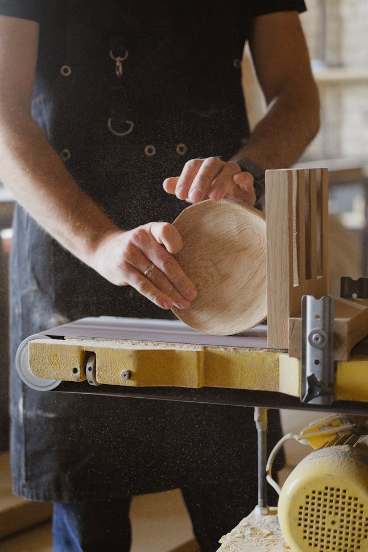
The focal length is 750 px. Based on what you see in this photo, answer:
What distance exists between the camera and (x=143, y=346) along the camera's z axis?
103 centimetres

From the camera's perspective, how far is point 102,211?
139 cm

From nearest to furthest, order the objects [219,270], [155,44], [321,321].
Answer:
1. [321,321]
2. [219,270]
3. [155,44]

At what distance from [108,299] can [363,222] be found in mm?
493

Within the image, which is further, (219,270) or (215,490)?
(215,490)

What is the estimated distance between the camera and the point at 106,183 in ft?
4.56

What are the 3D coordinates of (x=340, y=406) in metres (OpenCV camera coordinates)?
(0.20, 0.16, 0.94)

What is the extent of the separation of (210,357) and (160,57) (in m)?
0.60

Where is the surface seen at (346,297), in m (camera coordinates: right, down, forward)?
(0.25, 0.03, 1.15)

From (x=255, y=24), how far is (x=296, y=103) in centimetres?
16

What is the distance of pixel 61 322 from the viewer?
1.46 meters

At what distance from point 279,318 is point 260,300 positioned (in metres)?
0.11

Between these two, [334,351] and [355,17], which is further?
[355,17]

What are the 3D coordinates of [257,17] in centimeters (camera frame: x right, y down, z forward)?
(13, -46, 134)

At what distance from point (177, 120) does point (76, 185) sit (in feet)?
0.72

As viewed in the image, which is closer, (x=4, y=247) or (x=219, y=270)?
(x=219, y=270)

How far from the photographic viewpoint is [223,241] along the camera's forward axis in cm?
111

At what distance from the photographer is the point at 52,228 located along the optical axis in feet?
4.52

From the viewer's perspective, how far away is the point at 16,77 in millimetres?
1341

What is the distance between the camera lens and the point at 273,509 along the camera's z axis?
1.23m

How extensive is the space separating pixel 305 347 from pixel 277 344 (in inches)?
3.2

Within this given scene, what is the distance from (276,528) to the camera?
109 centimetres

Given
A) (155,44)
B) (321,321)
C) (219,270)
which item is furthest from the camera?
(155,44)
